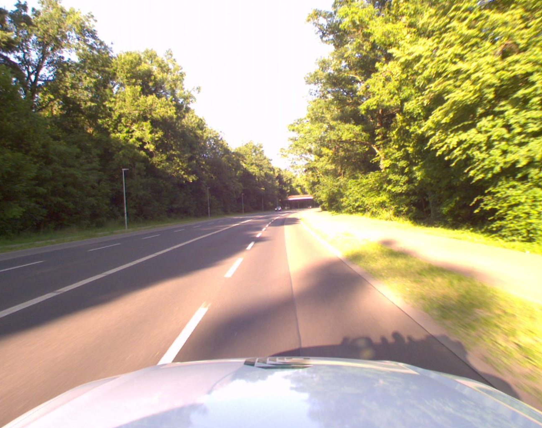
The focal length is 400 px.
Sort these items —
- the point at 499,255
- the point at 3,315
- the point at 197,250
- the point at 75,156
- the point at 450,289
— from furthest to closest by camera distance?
1. the point at 75,156
2. the point at 197,250
3. the point at 499,255
4. the point at 450,289
5. the point at 3,315

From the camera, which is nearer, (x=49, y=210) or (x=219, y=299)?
(x=219, y=299)

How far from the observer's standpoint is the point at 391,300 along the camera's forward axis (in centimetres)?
668

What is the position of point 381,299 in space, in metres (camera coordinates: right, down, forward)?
(1.82, 1.40, 6.71)

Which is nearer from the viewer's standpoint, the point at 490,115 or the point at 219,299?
the point at 219,299

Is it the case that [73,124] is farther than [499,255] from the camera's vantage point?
Yes

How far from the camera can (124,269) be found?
10.4 metres

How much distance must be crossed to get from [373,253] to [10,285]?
9436 millimetres

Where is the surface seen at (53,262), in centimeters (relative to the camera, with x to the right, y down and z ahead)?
(-649, 143, 1212)

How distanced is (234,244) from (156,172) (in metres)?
34.1

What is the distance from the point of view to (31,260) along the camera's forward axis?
1268 cm

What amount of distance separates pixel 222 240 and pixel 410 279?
12133 millimetres

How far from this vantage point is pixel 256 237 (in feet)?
68.8

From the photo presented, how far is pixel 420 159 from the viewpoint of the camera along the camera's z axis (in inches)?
983

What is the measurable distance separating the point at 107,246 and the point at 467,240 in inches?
567

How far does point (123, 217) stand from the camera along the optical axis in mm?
39744

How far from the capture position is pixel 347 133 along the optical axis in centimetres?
3593

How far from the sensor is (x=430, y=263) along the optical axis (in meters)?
9.99

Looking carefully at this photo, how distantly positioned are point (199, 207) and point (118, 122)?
28.3 metres

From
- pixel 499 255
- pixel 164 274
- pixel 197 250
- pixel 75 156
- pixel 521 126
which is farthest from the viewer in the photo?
pixel 75 156

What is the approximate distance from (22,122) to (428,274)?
2669cm

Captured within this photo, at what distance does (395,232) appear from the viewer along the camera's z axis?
21.2m

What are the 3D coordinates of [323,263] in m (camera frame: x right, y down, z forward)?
(1.45, 1.34, 11.18)
